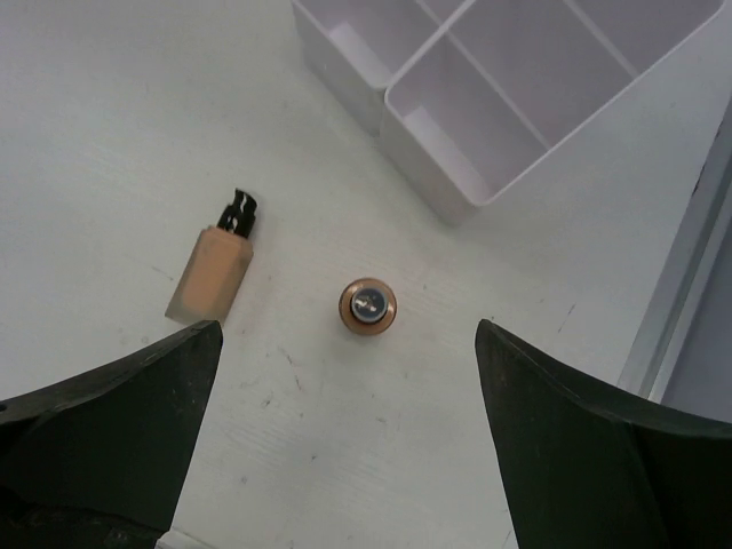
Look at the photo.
Prompt: Does the white four-compartment tray at column 429, row 183 appear on the left or right relative to the tool tip? Answer in a sentence.
Response: Horizontally, the white four-compartment tray at column 429, row 183 is offset from the gripper to the right.

Prompt: So if I just push forward from here, do I pass within 3 cm of the small beige bottle at column 366, row 307? (Y/N)
Response: N

Prompt: Could you estimate how far the small beige bottle at column 366, row 307 is from the camera, in centimeters? Answer in a sentence.
Response: The camera's distance to the small beige bottle at column 366, row 307 comes out to 24.0 cm.

